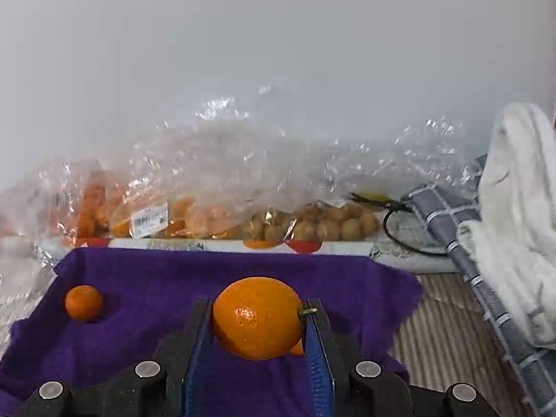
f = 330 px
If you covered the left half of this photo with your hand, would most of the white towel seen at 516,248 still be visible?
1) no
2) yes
2
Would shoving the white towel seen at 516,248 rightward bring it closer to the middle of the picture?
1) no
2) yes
1
